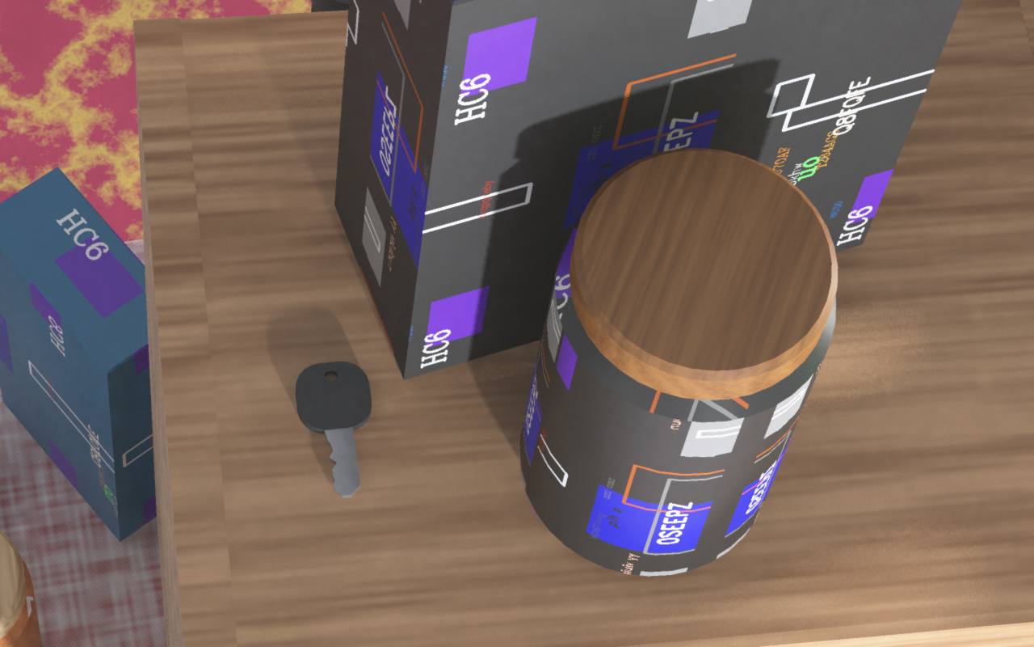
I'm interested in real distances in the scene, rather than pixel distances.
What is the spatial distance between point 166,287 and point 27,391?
0.38 metres

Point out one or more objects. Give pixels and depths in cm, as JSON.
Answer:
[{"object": "jar", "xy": [676, 359], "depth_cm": 72.4}]

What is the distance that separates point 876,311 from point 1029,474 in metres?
0.07

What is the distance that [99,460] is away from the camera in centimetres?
120.1

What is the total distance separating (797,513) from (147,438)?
16.35 inches

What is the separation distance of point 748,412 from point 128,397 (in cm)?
45.8

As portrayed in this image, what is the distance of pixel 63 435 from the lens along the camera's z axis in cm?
122.8

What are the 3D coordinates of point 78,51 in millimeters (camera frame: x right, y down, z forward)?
(-356, -221, 2291)

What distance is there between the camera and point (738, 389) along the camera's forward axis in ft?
2.40

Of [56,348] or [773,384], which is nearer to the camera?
[773,384]

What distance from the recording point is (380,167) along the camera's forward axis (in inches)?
31.78

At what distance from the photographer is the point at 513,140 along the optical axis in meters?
0.75

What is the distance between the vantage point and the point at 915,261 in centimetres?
89.6

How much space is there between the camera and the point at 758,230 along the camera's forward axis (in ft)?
2.44

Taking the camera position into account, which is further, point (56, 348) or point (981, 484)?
point (56, 348)

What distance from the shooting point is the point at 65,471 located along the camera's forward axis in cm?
126.3

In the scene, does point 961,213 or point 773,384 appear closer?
point 773,384

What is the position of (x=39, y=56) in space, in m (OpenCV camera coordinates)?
(-0.388, -0.217, 2.285)
